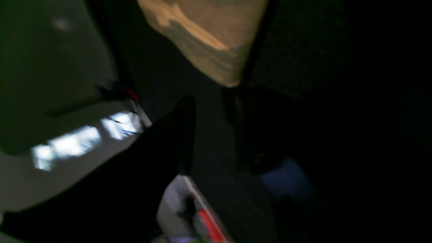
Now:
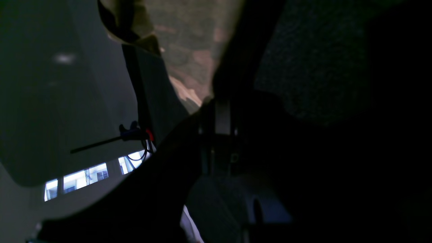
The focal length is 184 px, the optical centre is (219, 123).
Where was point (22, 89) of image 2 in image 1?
out of view
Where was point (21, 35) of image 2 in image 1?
out of view
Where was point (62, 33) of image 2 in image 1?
out of view
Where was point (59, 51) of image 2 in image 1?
out of view
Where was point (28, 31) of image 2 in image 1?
out of view
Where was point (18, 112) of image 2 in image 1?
out of view
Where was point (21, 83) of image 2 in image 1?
out of view
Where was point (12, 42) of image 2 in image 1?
out of view
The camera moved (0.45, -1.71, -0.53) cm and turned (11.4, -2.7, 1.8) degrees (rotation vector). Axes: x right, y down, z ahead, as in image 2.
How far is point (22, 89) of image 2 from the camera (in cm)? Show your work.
Same point in image 1: out of view, so can't triangulate
Estimated depth: about 49.3 cm
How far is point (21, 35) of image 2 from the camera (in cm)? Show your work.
Same point in image 1: out of view, so can't triangulate
Estimated depth: about 45.0 cm
